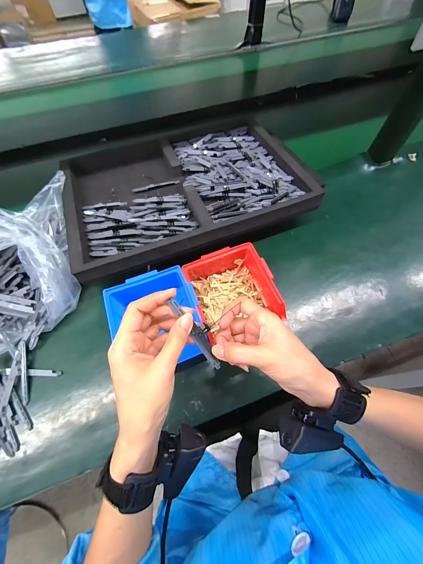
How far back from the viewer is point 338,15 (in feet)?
2.955

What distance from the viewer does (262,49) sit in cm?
85.6

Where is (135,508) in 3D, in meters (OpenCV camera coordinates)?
(-0.066, 0.199, 0.209)

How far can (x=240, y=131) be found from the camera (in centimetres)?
54.5

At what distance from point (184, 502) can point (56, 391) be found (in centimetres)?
27.7

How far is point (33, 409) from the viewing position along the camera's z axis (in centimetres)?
34.5

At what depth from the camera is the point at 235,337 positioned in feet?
0.948

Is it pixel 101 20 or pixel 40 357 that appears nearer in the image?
pixel 40 357

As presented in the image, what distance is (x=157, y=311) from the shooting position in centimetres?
24.3

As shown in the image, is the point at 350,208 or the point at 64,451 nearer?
the point at 64,451

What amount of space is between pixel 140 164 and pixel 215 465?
0.609 meters

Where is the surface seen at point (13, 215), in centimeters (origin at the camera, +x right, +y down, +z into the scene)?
(-28.7, -9.7, 34.5)

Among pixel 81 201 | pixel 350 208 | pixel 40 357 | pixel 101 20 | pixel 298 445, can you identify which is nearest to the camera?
pixel 298 445

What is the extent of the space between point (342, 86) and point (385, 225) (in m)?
0.411

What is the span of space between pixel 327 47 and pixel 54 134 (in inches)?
44.29

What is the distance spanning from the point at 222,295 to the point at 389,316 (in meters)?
0.286

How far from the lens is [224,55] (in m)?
0.848

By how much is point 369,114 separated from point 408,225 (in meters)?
0.338

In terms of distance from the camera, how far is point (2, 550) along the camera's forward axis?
518mm

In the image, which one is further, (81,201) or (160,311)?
(81,201)

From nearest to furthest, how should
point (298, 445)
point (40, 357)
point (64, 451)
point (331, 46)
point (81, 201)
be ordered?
point (298, 445) → point (64, 451) → point (40, 357) → point (81, 201) → point (331, 46)

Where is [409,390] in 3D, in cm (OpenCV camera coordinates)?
(53.6, 29.4, 64.5)

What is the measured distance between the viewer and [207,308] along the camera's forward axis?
0.373 m
